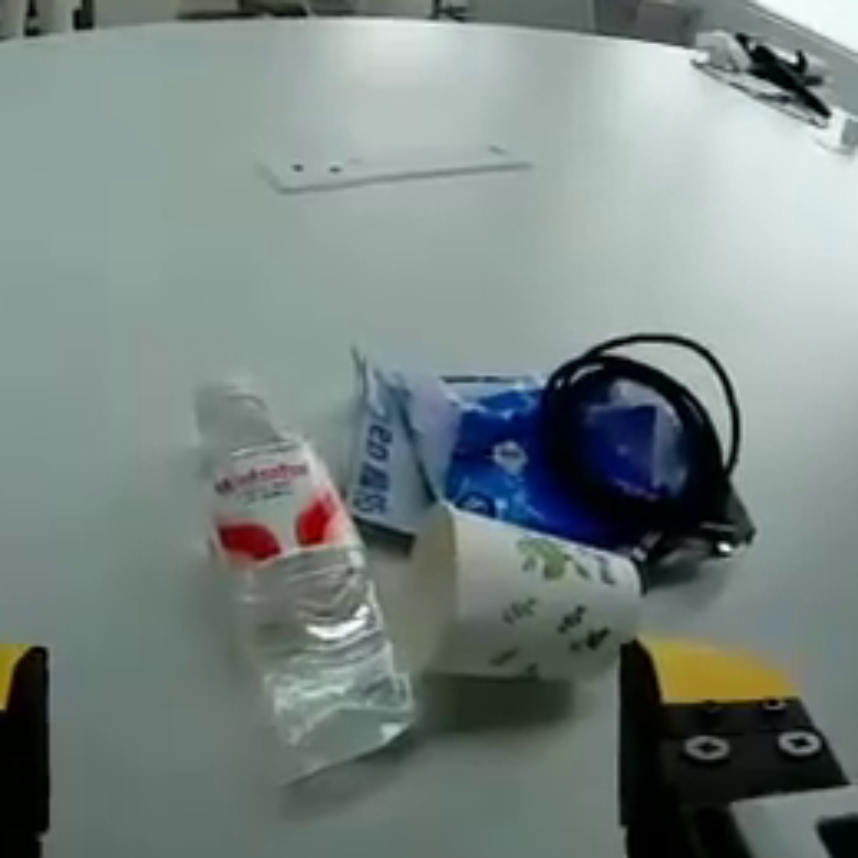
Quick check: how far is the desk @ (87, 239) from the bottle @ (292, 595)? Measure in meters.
0.339m

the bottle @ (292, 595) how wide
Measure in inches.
2.0in

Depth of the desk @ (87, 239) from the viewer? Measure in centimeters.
47.8cm

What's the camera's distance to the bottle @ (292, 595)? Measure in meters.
0.231m

